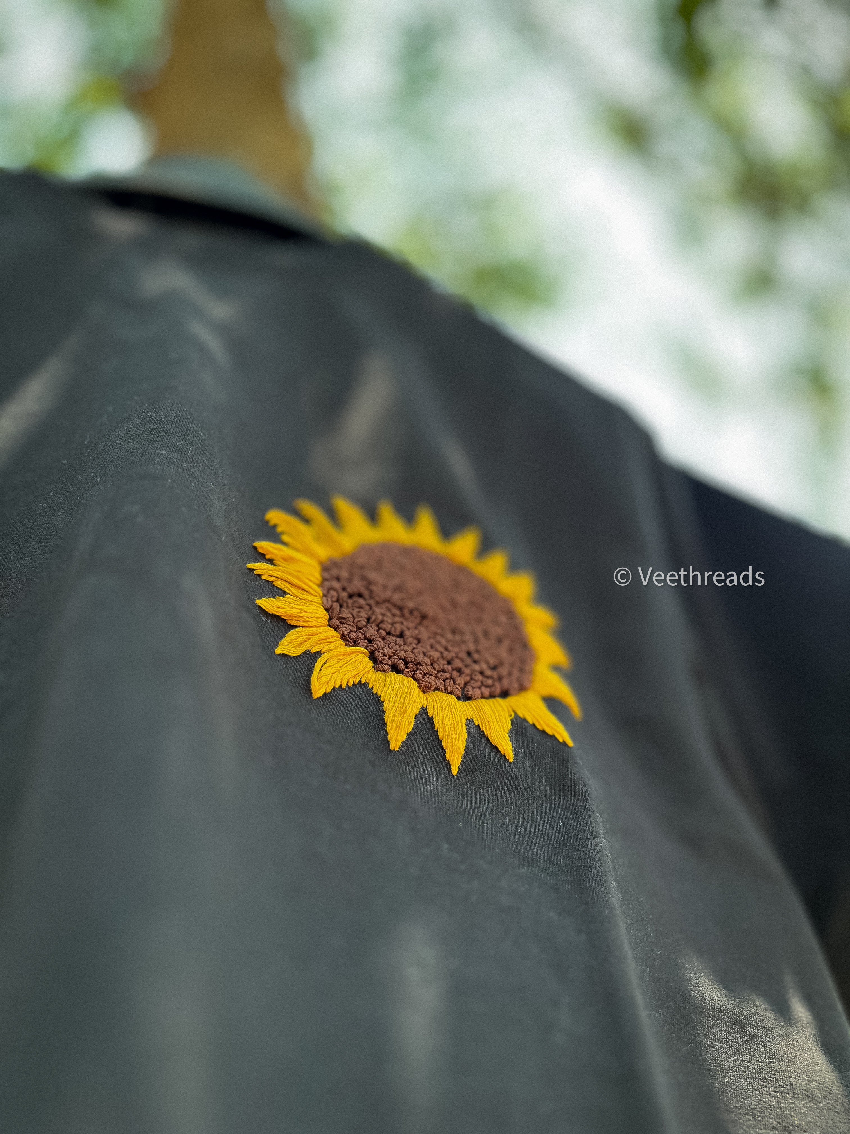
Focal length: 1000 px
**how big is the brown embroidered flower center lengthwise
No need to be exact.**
5 centimetres.

